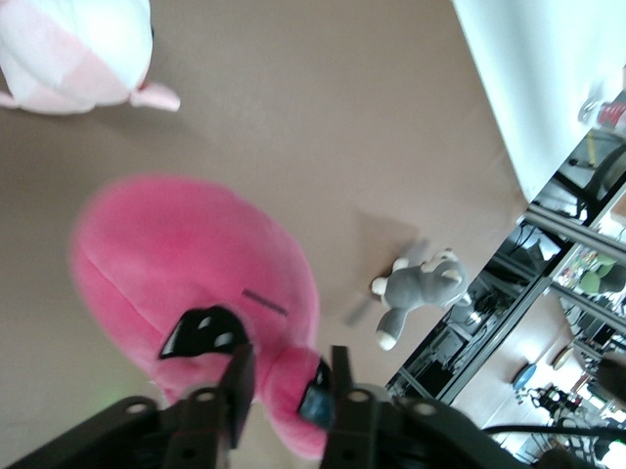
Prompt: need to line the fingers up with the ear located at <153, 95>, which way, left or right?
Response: Left.

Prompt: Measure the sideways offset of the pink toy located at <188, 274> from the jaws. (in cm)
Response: Left: 5.4 cm.

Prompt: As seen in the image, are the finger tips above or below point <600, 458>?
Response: Above.

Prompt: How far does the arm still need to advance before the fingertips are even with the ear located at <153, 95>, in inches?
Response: 7.1 in.

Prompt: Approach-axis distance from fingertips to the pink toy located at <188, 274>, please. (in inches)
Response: 1.2 in.

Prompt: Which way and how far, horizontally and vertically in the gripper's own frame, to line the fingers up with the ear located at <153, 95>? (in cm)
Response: Left: 13.2 cm / up: 17.2 cm.

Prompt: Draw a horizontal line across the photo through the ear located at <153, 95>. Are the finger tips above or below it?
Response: Below.

